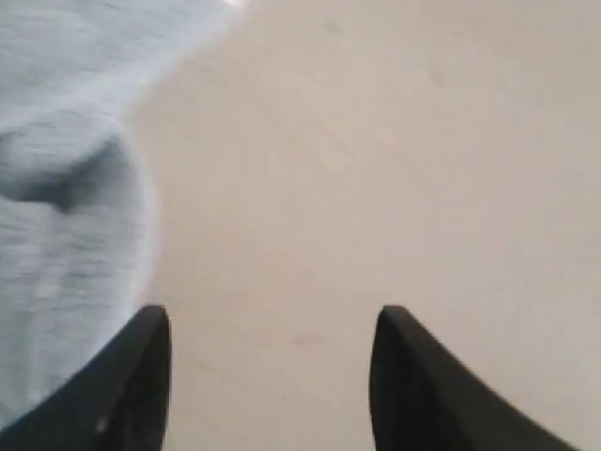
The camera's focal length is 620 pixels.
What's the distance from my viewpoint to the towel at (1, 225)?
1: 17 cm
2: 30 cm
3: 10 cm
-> 1
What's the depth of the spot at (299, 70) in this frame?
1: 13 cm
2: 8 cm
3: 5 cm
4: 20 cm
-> 4
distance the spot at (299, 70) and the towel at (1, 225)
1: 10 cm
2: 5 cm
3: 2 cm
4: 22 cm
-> 1
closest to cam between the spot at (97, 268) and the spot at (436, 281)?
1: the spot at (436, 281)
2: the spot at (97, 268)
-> 2
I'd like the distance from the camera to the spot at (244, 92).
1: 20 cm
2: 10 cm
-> 1
